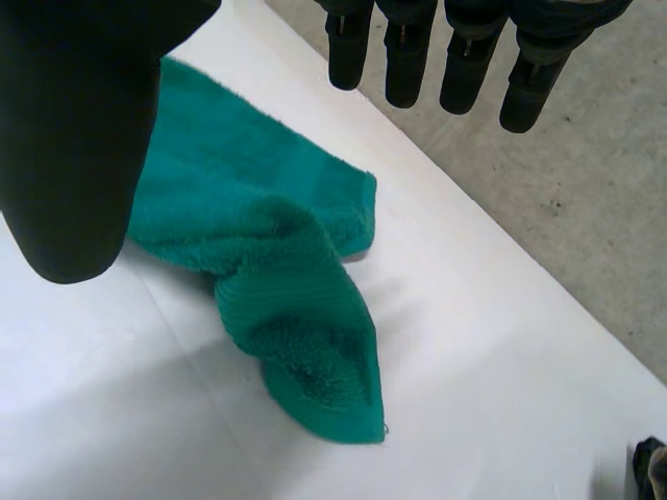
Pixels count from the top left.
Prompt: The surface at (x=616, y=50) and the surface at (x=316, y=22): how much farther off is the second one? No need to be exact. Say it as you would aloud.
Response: Twenty-eight centimetres.

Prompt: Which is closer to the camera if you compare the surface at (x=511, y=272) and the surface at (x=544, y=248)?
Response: The surface at (x=511, y=272).

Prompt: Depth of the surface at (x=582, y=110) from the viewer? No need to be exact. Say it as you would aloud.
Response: Fifty-three centimetres.

